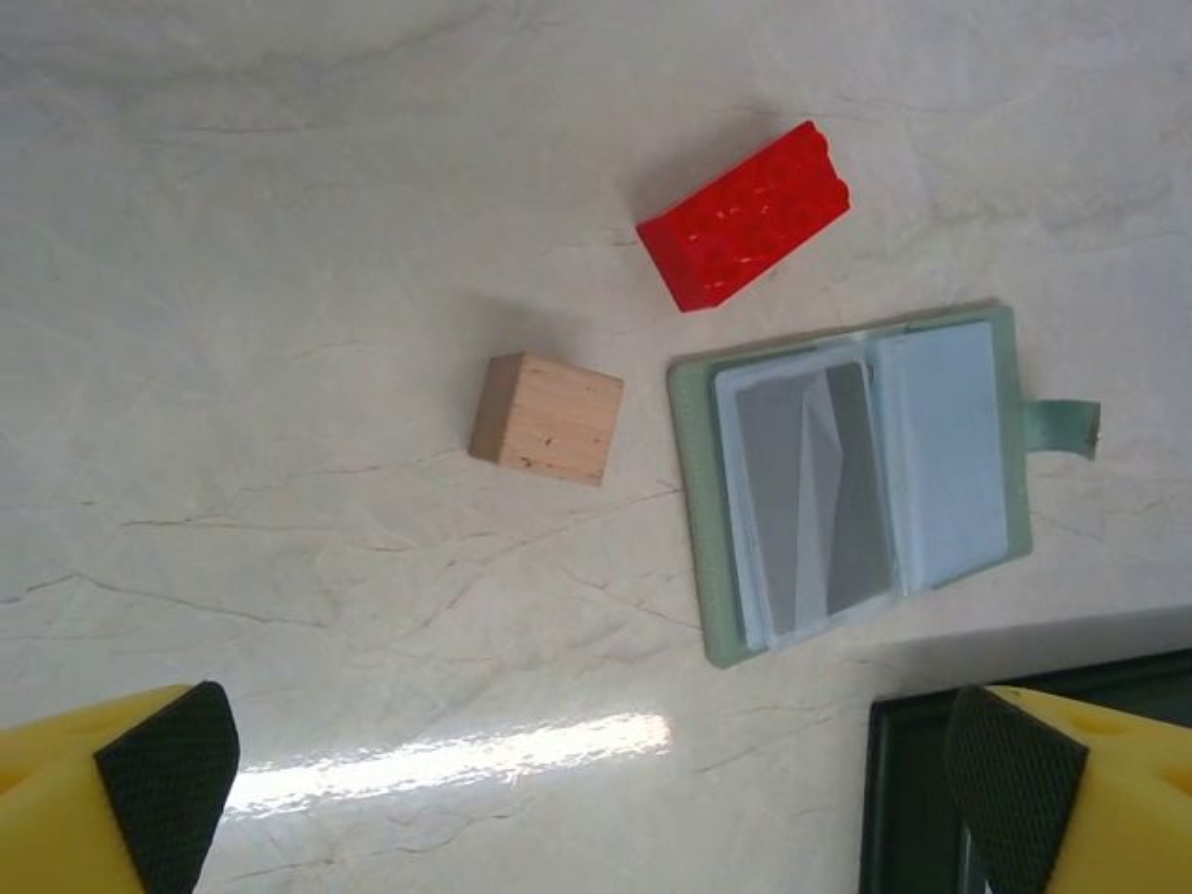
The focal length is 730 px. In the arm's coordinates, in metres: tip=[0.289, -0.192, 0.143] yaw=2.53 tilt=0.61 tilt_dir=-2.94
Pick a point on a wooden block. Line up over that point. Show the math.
Wooden block: at (548, 410)
Spot straight below the gripper: (396, 564)
Gap right in the image ≈ 0.033 m
Gap up in the image ≈ 0.042 m
Image right, in the arm's axes = (cos(yaw), sin(yaw)) = (cos(2.53), sin(2.53)) = (-0.819, 0.574)
Image up, in the arm's axes = (-sin(yaw), cos(yaw)) = (-0.574, -0.819)
Move = gap right · image right + gap up · image up = 0.033 · (-0.819, 0.574) + 0.042 · (-0.574, -0.819) = (-0.051, -0.015) m
Goal = tip + move = (0.289, -0.192) + (-0.051, -0.015) = (0.238, -0.207) m
Distance to move = √((-0.051)² + (-0.015)²) = 0.053 m
Lined up before the move (within 0.02 m)? 0.053 ≥ 0.02, so no
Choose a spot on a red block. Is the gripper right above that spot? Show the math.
Red block: at (721, 237)
Spot straight below the gripper: (396, 564)
Gap right in the image ≈ 0.093 m
Gap up in the image ≈ 0.094 m
Image right, in the arm's axes = (cos(yaw), sin(yaw)) = (cos(2.53), sin(2.53)) = (-0.819, 0.574)
Image up, in the arm's axes = (-sin(yaw), cos(yaw)) = (-0.574, -0.819)
Move = gap right · image right + gap up · image up = 0.093 · (-0.819, 0.574) + 0.094 · (-0.574, -0.819) = (-0.130, -0.024) m
Goal = tip + move = (0.289, -0.192) + (-0.130, -0.024) = (0.159, -0.216) m
Distance to move = √((-0.130)² + (-0.024)²) = 0.132 m
Lined up (within 0.02 m)? 0.132 ≥ 0.02, so no
